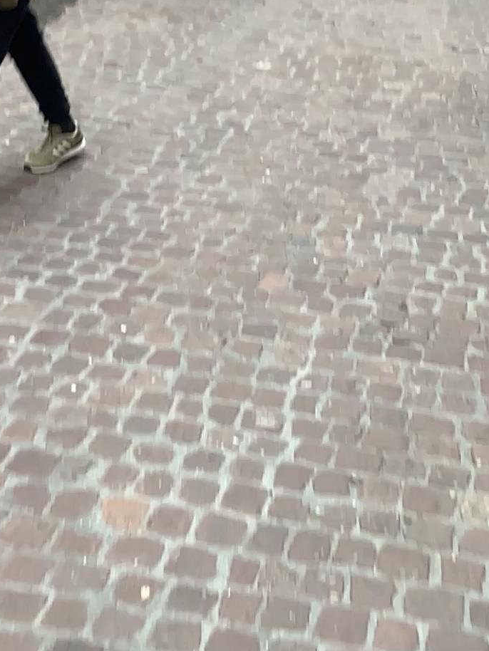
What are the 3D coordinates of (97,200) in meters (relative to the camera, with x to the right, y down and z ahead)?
(-0.50, -0.43, 3.86)

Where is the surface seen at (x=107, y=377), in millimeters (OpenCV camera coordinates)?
(-341, 128, 2846)

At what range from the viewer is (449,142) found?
452 cm

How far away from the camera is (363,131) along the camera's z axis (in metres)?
4.59

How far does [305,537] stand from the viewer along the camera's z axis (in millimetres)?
2318

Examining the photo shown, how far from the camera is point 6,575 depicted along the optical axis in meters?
2.18

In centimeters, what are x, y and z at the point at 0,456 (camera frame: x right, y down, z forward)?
(-54, 29, 253)

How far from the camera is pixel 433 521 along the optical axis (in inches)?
93.4

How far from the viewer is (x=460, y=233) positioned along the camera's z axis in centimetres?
374

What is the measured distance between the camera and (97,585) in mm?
2172

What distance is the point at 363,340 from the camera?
307 cm

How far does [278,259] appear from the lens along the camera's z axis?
11.5 ft
